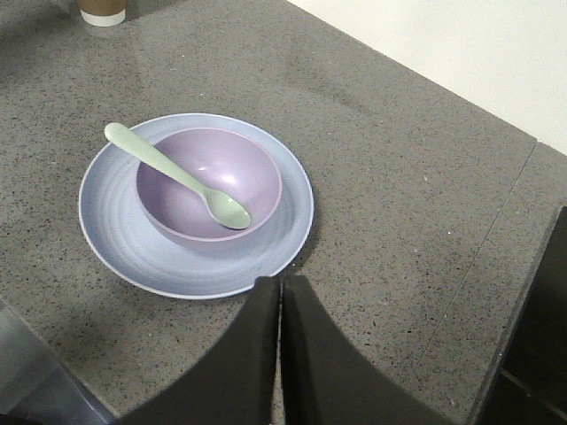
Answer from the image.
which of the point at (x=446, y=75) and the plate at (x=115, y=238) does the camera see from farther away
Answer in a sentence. Of the point at (x=446, y=75) and the plate at (x=115, y=238), the one farther from the camera is the point at (x=446, y=75).
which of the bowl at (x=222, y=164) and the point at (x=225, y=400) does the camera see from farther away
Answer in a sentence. Of the bowl at (x=222, y=164) and the point at (x=225, y=400), the one farther from the camera is the bowl at (x=222, y=164).
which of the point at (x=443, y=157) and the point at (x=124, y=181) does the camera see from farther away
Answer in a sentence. Of the point at (x=443, y=157) and the point at (x=124, y=181), the one farther from the camera is the point at (x=443, y=157).
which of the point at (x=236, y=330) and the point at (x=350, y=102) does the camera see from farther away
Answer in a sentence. Of the point at (x=236, y=330) and the point at (x=350, y=102), the one farther from the camera is the point at (x=350, y=102).
